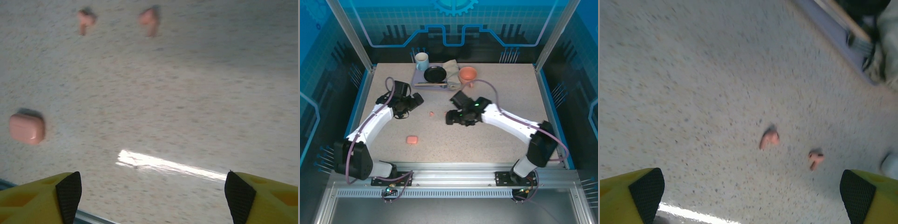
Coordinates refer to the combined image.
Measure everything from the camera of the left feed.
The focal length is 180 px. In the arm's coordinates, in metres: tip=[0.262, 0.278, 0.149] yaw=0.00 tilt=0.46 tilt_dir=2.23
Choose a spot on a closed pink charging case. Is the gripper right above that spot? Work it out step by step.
Closed pink charging case: at (27, 128)
Where the gripper would land: (184, 130)
Gap right in the picture ≈ -0.235 m
Gap up in the picture ≈ -0.004 m
Picture right, in the arm's axes = (cos(yaw), sin(yaw)) = (cos(0.00), sin(0.00)) = (1.000, 0.000)
Picture up, in the arm's axes = (-sin(yaw), cos(yaw)) = (0.000, 1.000)
Move = gap right × picture right + gap up × picture up = -0.235 × (1.000, 0.000) + (-0.004) × (0.000, 1.000) = (-0.235, -0.004) m
Target = tip + move = (0.262, 0.278) + (-0.235, -0.004) = (0.027, 0.274) m
Distance to move = √((-0.235)² + (-0.004)²) = 0.235 m
Lined up (within 0.02 m)? 0.235 ≥ 0.02, so no
